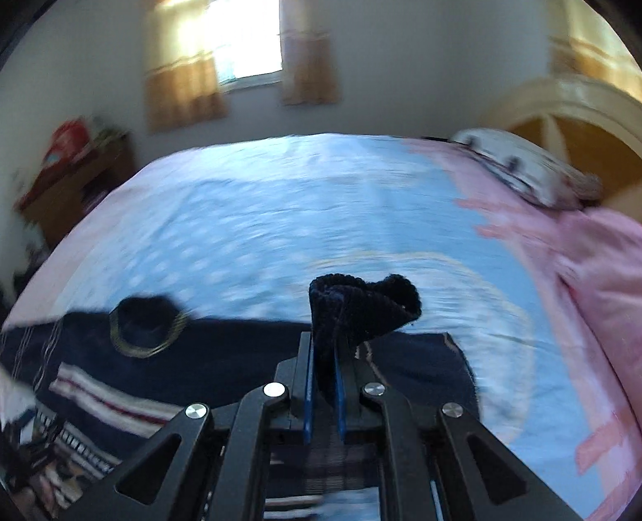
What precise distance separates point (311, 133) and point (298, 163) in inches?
48.79

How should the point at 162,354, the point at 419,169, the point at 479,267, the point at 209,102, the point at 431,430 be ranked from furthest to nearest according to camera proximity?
the point at 209,102 → the point at 419,169 → the point at 479,267 → the point at 162,354 → the point at 431,430

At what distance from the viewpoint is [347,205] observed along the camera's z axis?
538 mm

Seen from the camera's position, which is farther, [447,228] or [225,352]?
[447,228]

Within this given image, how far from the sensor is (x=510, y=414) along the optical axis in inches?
7.46

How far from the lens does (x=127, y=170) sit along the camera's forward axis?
1743 mm

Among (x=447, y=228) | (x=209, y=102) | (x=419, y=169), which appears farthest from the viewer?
(x=209, y=102)

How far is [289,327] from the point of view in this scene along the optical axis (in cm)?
28.5

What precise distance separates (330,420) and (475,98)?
6.135ft

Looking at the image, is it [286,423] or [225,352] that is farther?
[225,352]

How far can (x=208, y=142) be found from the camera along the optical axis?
5.938 feet

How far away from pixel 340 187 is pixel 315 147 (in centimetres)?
40.1

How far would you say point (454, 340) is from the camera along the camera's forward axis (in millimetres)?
281

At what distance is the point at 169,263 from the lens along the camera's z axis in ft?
1.397

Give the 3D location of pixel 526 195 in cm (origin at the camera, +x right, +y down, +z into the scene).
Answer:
(61.4, -20.4, 55.5)

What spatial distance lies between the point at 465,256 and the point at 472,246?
40 millimetres

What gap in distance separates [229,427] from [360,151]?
928 mm

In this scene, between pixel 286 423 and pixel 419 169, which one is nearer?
pixel 286 423

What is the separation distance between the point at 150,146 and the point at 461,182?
2416 mm

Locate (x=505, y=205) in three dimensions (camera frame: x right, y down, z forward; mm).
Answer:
(490, -153, 535)

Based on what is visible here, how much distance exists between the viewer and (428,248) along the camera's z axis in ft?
1.375

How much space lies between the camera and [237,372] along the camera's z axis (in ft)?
0.801

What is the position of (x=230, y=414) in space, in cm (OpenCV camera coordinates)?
(-2.8, 4.8, 6.5)
